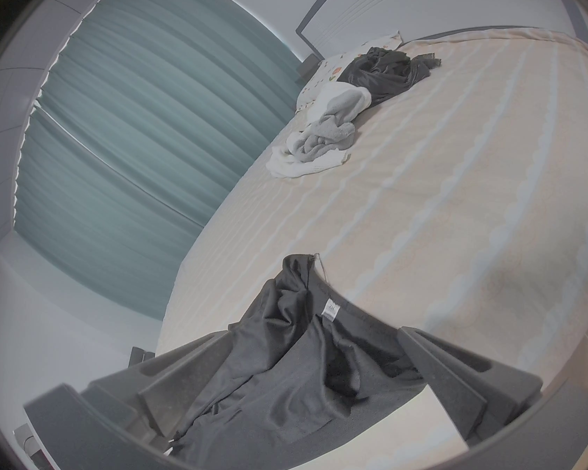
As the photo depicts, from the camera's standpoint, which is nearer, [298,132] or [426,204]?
[426,204]

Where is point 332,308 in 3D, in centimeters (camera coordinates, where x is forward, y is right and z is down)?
(19.0, 4.3, 8.2)

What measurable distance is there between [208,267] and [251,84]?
1.46 meters

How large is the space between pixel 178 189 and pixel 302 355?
1.74 m

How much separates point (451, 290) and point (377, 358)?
3.28 inches

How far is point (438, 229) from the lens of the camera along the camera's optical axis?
0.14m

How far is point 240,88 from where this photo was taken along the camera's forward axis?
121.7 centimetres

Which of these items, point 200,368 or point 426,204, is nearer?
point 200,368

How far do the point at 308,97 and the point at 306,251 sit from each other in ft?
3.36

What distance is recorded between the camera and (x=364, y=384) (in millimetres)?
107

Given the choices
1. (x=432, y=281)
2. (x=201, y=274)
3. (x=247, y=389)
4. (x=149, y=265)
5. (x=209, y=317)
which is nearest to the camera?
(x=432, y=281)

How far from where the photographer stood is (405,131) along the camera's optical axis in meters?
0.25

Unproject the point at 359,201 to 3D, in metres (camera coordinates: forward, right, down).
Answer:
(0.249, 0.094, -0.049)

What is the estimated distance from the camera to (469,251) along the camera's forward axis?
112mm

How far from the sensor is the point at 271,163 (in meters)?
0.51

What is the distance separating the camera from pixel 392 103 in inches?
12.87

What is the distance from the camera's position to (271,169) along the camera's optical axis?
520mm

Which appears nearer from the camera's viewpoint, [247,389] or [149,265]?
[247,389]

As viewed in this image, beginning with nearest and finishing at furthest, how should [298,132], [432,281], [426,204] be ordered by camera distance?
[432,281] → [426,204] → [298,132]

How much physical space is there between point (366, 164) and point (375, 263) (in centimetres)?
18.2

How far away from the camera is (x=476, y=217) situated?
0.12 meters

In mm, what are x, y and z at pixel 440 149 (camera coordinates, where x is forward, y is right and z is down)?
(181, 189, -115)

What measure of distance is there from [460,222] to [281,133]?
3.832 ft
